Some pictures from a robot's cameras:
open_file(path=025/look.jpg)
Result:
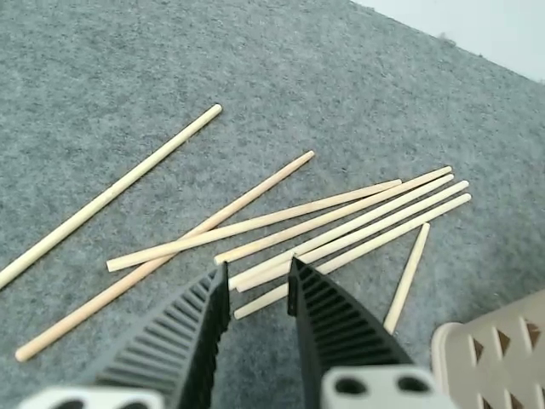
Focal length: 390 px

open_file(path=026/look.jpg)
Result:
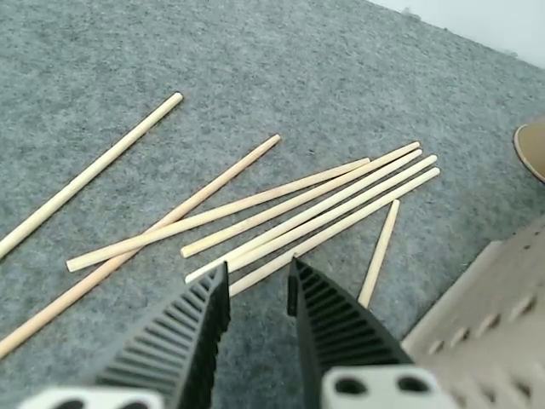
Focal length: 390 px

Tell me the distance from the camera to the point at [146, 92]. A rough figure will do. Looks like 8 in.
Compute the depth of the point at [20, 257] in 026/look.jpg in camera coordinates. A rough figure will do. Depth: 6 in.
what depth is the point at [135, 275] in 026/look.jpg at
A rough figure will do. I'd estimate 6 in.
